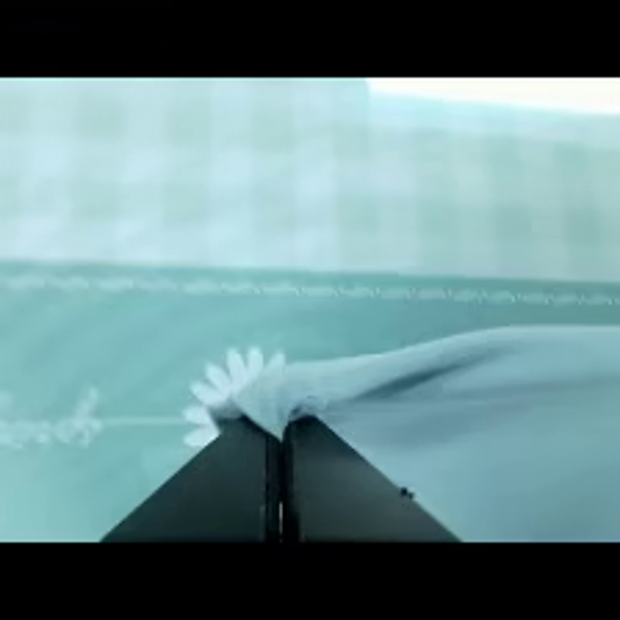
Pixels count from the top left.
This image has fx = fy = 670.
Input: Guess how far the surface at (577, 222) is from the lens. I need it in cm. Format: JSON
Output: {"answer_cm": 64.0}
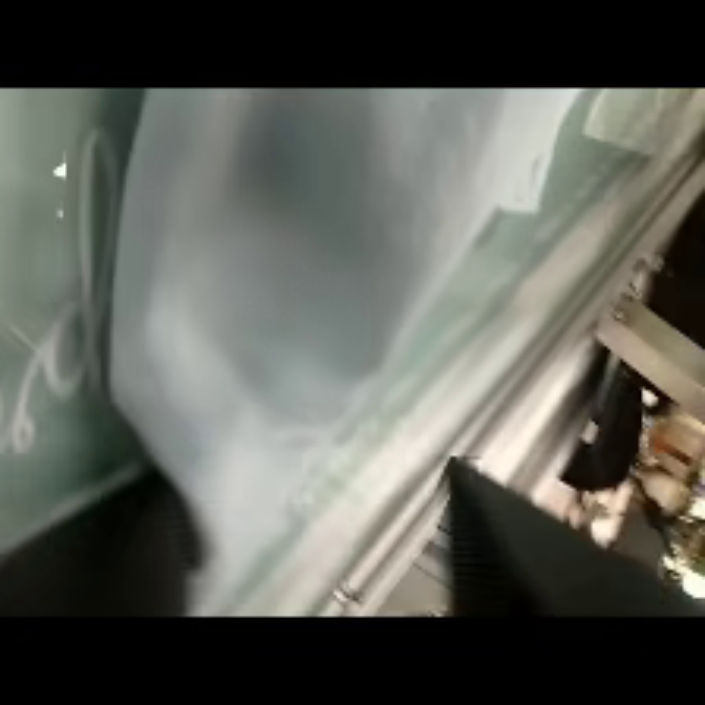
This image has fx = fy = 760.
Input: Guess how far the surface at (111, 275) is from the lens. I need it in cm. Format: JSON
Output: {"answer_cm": 12.8}
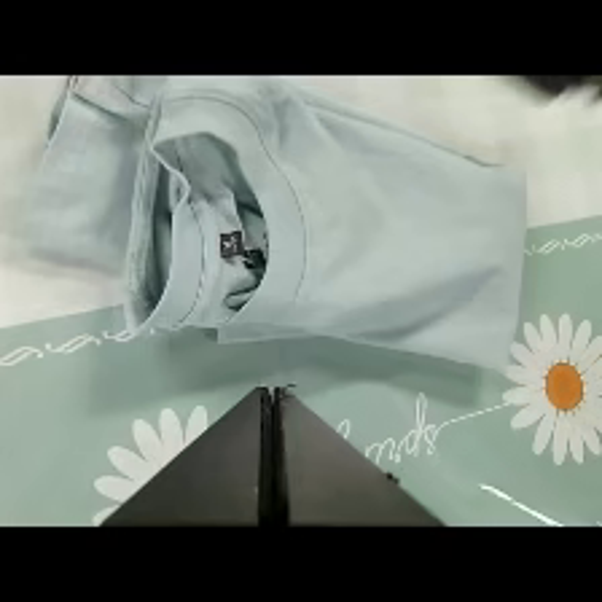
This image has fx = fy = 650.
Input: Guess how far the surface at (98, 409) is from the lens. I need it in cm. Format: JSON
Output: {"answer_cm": 39.7}
